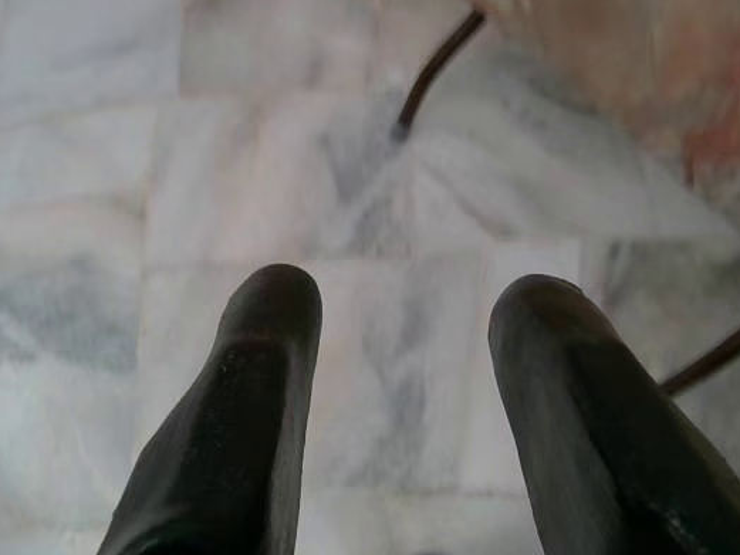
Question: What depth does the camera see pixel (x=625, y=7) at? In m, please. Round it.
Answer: 0.44 metres.

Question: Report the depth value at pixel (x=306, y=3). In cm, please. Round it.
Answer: 90 centimetres.

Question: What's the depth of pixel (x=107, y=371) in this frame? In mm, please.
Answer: 723 millimetres.

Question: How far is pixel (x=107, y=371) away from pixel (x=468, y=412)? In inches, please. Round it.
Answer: 18 inches.

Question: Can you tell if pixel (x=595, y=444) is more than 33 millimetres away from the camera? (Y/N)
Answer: Y.

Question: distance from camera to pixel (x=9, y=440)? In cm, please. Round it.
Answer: 70 centimetres.

